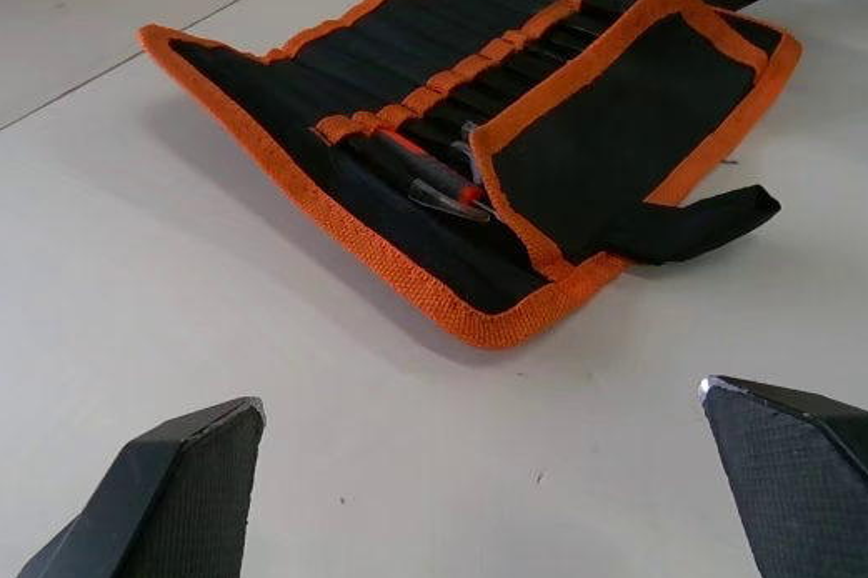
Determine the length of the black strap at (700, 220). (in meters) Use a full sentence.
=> Based on the photo, the length of the black strap at (700, 220) is estimated at 0.054 m.
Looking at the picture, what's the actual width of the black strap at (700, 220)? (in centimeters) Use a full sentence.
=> Edge to edge, the black strap at (700, 220) spans 1.6 cm.
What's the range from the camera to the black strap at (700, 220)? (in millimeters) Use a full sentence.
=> The camera is separated from the black strap at (700, 220) by 195 mm.
